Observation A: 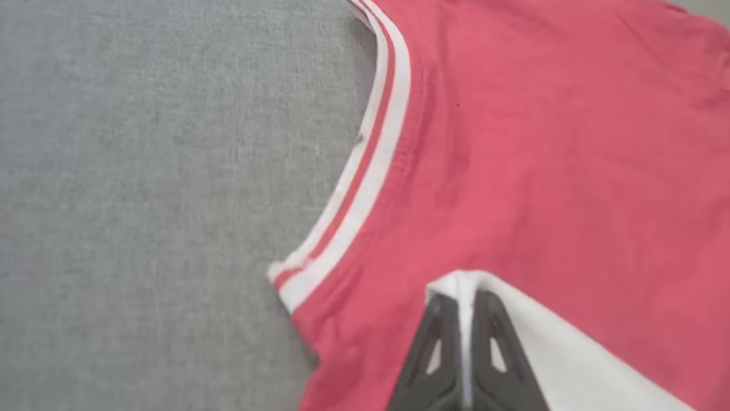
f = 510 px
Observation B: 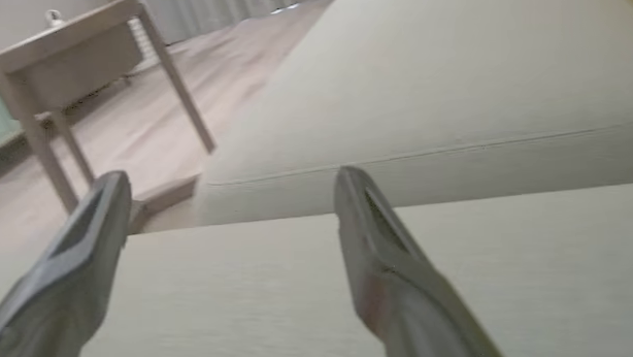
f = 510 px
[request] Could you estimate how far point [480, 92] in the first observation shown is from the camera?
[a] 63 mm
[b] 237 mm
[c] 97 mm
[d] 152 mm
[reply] b
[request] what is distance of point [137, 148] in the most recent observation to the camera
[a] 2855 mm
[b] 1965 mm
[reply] b
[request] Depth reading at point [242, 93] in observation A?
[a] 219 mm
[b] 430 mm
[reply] a
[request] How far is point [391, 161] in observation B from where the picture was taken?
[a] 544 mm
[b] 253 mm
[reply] a
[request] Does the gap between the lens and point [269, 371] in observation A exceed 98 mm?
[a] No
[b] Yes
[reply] b
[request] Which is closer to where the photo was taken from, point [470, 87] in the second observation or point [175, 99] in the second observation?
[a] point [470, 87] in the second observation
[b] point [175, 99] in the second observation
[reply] a
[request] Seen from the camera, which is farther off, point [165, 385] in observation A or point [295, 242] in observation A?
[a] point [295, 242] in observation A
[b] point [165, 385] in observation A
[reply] a
